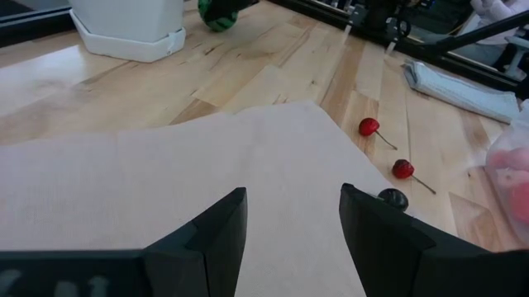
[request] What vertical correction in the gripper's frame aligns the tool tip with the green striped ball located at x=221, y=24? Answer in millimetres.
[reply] 102 up
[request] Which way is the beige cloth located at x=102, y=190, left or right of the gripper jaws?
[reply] left
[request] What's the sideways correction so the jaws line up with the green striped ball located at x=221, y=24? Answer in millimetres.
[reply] 87 to the left
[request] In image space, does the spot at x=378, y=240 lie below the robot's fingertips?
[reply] yes
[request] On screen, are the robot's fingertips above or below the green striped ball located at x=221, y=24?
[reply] below
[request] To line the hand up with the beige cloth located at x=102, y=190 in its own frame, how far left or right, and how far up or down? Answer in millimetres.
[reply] 130 to the left / 37 down
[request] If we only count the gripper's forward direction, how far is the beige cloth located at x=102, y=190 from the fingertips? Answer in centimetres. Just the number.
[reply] 7
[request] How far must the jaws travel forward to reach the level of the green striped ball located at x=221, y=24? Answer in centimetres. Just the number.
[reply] 38
